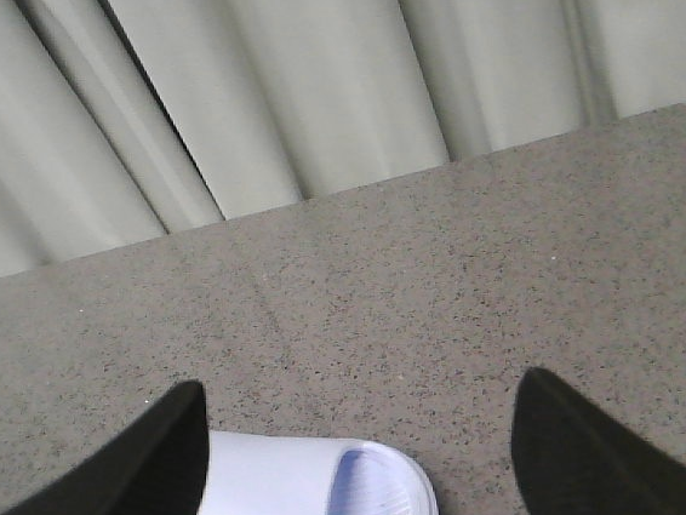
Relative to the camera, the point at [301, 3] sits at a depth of 56.4 cm.
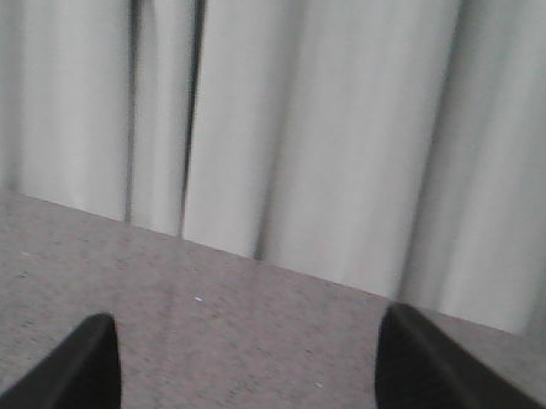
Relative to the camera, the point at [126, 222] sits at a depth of 74.5 cm.
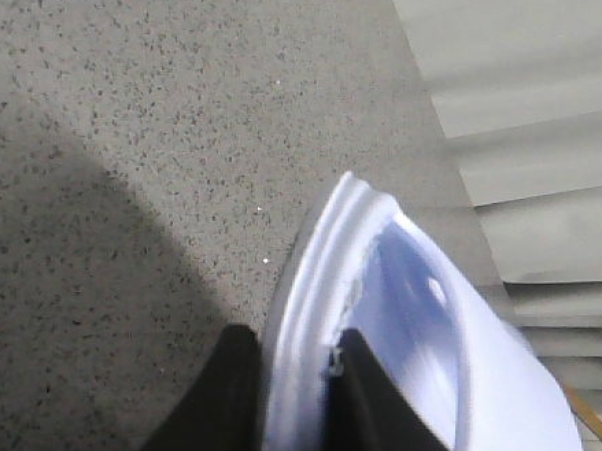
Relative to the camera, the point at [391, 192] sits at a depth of 55.2 cm.
